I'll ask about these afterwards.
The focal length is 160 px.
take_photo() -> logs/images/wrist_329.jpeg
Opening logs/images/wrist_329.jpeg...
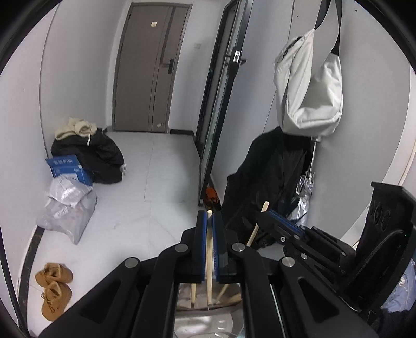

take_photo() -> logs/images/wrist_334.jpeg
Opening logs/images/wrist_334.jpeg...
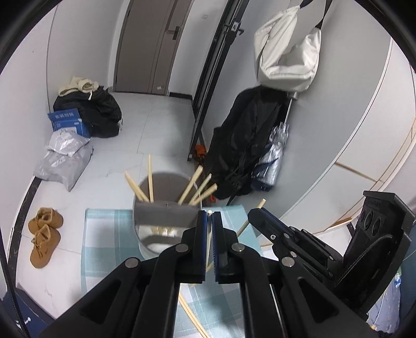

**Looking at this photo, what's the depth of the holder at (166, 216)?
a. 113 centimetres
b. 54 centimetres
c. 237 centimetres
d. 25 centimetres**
d

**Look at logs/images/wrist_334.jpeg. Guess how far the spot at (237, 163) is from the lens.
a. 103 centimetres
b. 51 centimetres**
b

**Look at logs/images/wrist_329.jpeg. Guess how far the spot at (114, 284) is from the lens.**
5 centimetres

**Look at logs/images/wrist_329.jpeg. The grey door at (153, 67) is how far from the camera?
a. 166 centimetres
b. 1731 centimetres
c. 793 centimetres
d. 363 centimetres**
a

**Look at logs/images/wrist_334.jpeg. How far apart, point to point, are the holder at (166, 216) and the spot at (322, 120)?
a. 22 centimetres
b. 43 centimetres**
b

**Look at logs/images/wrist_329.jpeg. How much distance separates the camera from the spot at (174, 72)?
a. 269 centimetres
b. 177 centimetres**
b

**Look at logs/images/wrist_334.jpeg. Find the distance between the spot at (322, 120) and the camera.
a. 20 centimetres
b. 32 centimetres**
b

